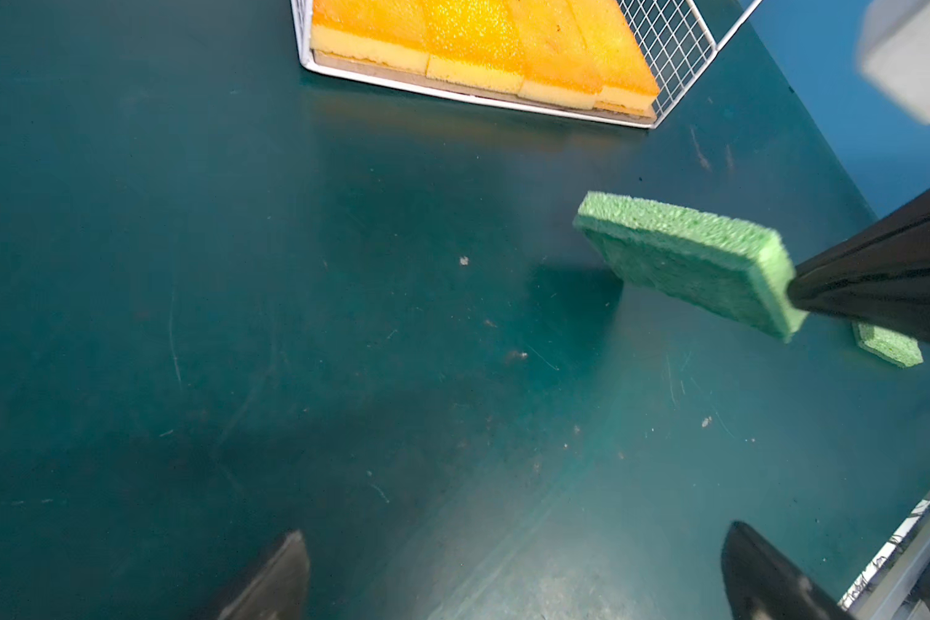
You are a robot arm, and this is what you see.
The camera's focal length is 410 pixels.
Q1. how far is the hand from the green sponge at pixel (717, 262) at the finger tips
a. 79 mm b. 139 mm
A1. b

